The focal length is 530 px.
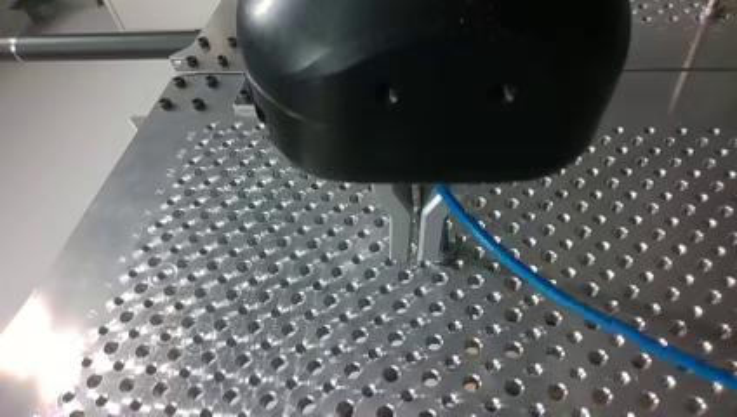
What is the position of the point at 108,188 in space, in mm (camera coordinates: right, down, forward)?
(-194, -27, 388)

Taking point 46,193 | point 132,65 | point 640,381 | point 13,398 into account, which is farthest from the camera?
point 132,65

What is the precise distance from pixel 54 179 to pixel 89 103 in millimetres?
347

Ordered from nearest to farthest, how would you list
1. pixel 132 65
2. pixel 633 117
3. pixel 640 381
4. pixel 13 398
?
pixel 640 381 → pixel 13 398 → pixel 633 117 → pixel 132 65

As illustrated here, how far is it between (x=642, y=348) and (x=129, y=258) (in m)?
0.304

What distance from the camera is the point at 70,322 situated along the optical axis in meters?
0.316

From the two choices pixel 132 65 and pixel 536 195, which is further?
pixel 132 65

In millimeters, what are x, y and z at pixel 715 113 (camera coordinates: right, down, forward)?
(232, -76, 360)

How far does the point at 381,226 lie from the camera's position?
1.099 ft

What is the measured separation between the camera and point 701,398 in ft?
0.800

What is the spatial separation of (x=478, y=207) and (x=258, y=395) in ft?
0.563

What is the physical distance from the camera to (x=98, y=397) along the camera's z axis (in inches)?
11.11

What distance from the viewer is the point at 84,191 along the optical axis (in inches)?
59.36

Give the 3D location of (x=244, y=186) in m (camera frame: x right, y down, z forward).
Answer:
(-0.091, -0.027, 0.371)

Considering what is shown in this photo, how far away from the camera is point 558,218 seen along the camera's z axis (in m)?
0.321

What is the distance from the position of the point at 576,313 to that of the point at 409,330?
8.8 centimetres

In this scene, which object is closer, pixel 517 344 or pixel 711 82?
pixel 517 344

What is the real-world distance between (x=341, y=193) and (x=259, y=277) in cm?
7.9

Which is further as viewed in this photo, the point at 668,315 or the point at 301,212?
the point at 301,212

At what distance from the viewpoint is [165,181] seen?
385mm

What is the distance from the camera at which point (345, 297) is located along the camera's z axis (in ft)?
0.995

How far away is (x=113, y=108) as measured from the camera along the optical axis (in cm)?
173.3

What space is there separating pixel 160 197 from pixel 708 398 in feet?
1.137
